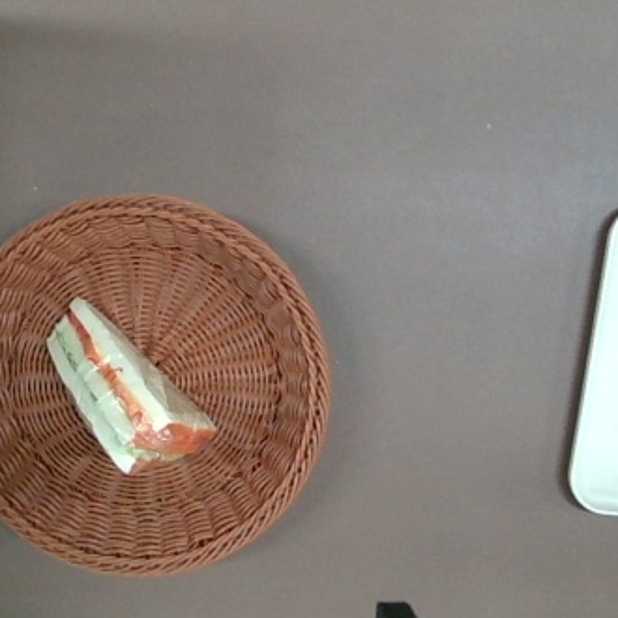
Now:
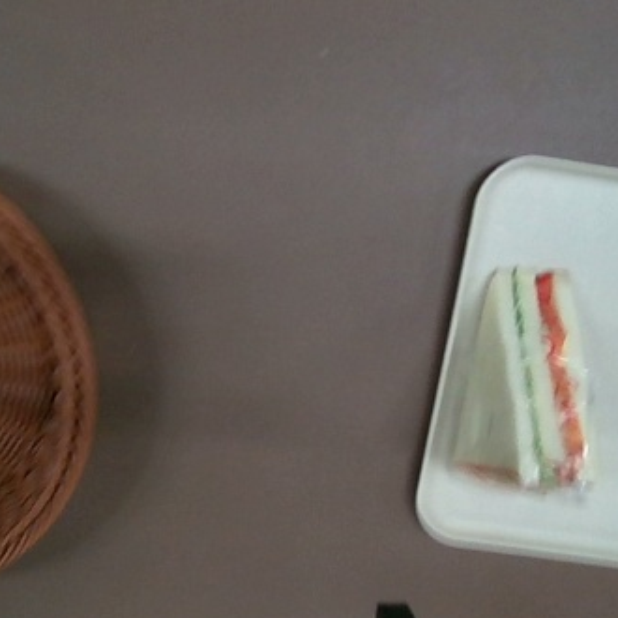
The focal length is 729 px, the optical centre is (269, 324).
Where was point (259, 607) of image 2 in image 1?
[440, 577]
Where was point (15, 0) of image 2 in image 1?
[251, 90]
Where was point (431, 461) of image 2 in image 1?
[580, 445]
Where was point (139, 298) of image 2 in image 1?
[345, 320]
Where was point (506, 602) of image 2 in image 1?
out of view
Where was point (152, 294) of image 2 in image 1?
[355, 317]
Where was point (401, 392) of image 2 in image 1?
[553, 389]
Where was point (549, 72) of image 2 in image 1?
out of view
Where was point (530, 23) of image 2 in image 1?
out of view
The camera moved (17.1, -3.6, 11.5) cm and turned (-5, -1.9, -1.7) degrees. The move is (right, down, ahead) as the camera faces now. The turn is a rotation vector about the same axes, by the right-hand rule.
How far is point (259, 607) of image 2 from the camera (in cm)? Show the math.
Match in image 1: (440, 577)
Lens distortion: small
Without the rotation = (440, 577) rotated by (5, 1.9, 1.7) degrees = (454, 515)
Shift in x = 454 - 259 = 195 px
Pixels from centre = 454 - 269 = 185 px
Depth = (focal length * move right - pixels from centre * move ahead) / shift = (729 * 17.1 - 185 * 11.5) / 195 = (12465.9 - 2127.5) / 195 = 10338.4 / 195 = 53.0 cm
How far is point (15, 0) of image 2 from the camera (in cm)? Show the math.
Match in image 1: (251, 90)
Lens distortion: small
Without the rotation = (251, 90) rotated by (5, 1.9, 1.7) degrees = (283, 18)
Shift in x = 283 - 15 = 268 px
Pixels from centre = 283 - 269 = 14 px
Depth = (focal length * move right - pixels from centre * move ahead) / shift = (729 * 17.1 - 14 * 11.5) / 268 = (12465.9 - 161) / 268 = 12304.9 / 268 = 45.9 cm
